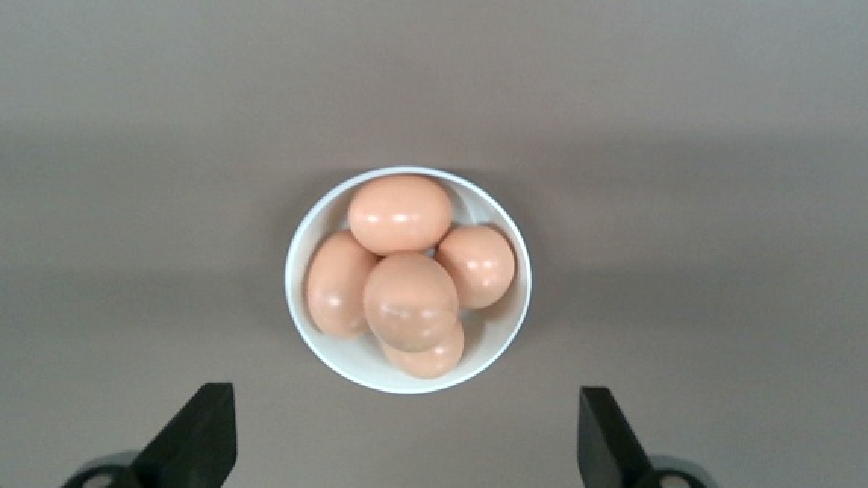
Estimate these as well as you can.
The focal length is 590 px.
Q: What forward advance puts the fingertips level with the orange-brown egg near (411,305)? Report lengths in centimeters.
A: 8.6 cm.
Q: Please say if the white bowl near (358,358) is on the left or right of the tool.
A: Left.
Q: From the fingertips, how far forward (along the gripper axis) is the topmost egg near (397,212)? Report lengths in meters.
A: 0.114 m.
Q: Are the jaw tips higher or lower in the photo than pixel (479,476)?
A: Higher.
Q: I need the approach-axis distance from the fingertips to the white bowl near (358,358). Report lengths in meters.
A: 0.133 m.
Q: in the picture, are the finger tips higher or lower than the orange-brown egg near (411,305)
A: Lower.
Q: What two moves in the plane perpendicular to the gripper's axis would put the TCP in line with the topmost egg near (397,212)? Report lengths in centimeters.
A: 1.3 cm left / 3.4 cm up.
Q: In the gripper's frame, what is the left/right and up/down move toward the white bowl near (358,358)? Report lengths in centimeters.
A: 3.5 cm left / 4.5 cm down.
